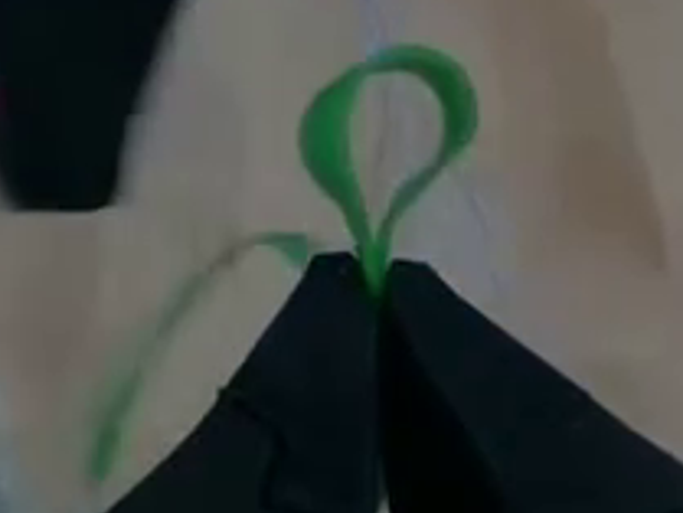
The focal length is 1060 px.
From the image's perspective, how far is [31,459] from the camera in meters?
0.292

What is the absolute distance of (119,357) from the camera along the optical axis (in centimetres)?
30.9

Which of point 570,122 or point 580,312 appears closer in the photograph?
point 580,312

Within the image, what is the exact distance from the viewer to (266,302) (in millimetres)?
319

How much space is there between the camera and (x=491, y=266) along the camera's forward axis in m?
0.327

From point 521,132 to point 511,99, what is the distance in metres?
0.015

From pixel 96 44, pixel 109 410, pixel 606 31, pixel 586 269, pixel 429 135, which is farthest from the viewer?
pixel 606 31

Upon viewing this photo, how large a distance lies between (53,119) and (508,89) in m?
0.270

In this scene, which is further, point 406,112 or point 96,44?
point 406,112

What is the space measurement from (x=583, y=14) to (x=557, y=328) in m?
0.133

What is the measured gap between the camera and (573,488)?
0.065 meters

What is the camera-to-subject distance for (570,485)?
0.213ft

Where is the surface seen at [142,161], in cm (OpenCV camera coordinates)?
(-6.7, -3.2, 34.9)

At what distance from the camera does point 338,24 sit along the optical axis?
385 millimetres

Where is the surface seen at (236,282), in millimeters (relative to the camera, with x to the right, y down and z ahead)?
(-32, 7, 323)

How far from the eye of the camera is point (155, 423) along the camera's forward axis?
29.7 cm

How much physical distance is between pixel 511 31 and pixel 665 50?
5.4 centimetres

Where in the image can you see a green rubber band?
(390, 145)
